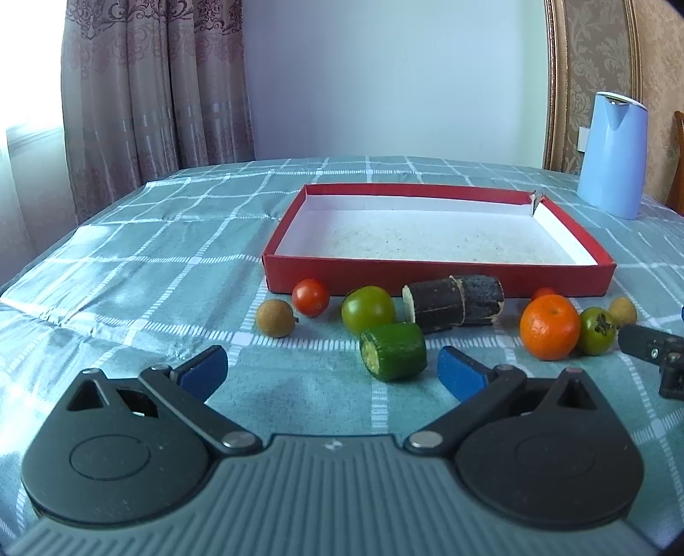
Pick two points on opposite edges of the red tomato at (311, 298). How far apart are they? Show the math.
True span ≈ 2.7 cm
Edge pixels: (297, 284), (323, 310)
Span in the image = √((323 − 297)² + (310 − 284)²) = 37 px
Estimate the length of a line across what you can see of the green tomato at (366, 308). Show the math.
True span ≈ 3.4 cm
Edge pixels: (342, 318), (392, 299)
Span in the image = √((392 − 342)² + (318 − 299)²) = 53 px
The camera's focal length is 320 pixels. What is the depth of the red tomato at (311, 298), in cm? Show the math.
Depth = focal length × true span ÷ span in the image = 320 × 2.7 ÷ 37 = 23.4 cm
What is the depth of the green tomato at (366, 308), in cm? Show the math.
Depth = focal length × true span ÷ span in the image = 320 × 3.4 ÷ 53 = 20.5 cm
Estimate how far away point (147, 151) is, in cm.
81.1
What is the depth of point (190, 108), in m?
0.929
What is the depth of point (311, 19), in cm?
99.2
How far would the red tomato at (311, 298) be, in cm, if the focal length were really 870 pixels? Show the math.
Depth = focal length × true span ÷ span in the image = 870 × 2.7 ÷ 37 = 63.5 cm
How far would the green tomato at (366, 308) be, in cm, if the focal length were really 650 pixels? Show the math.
Depth = focal length × true span ÷ span in the image = 650 × 3.4 ÷ 53 = 41.7 cm
